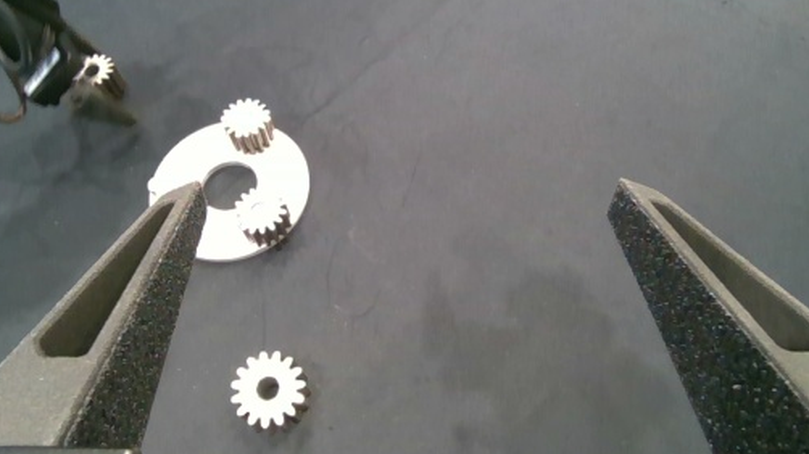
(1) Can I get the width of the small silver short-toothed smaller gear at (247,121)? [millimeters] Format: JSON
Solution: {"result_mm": 40}
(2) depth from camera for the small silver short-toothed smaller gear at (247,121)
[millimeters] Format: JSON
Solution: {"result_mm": 453}
